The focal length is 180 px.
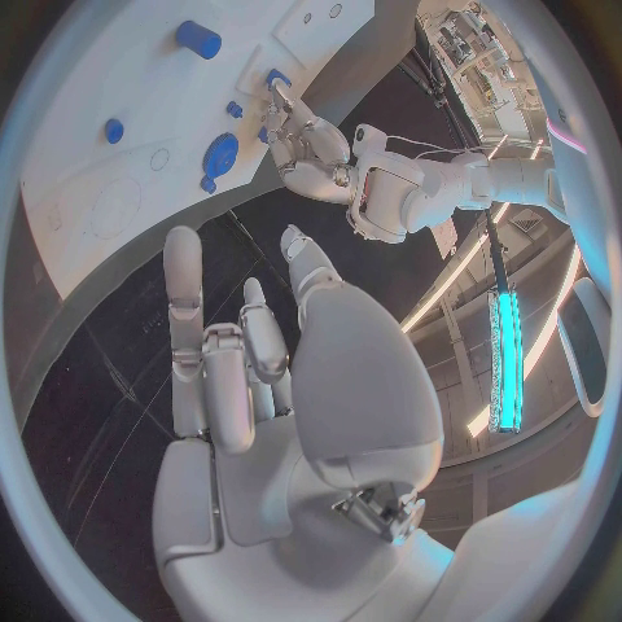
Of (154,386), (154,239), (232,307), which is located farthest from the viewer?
(232,307)

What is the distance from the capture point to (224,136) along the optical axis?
7.08 inches

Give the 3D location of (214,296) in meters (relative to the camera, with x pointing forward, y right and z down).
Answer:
(0.747, -0.423, -0.056)

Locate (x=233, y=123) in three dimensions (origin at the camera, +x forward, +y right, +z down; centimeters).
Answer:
(17.9, -10.1, -21.1)

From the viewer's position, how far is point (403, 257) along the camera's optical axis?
39.67 inches

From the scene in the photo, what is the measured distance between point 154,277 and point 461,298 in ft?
12.21

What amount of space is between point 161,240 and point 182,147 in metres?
0.14

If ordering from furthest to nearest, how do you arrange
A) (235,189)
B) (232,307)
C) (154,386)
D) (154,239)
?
(232,307) → (154,386) → (235,189) → (154,239)

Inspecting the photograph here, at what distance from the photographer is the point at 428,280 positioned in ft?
3.50

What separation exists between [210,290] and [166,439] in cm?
54.8

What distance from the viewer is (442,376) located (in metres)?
2.21

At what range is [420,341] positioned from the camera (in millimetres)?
2559

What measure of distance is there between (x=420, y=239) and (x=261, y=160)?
106.3 centimetres

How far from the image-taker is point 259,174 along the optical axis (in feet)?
1.25

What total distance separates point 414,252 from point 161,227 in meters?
1.24

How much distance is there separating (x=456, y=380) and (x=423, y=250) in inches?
85.17

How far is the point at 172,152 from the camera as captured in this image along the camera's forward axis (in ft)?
0.43

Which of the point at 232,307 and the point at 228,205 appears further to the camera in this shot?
the point at 232,307

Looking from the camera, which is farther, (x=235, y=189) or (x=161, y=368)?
(x=161, y=368)

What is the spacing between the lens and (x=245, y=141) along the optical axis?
23.4 cm

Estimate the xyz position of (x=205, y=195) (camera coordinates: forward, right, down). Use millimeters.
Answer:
(254, -177, -165)

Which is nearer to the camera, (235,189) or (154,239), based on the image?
(154,239)

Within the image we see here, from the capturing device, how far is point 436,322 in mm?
2460
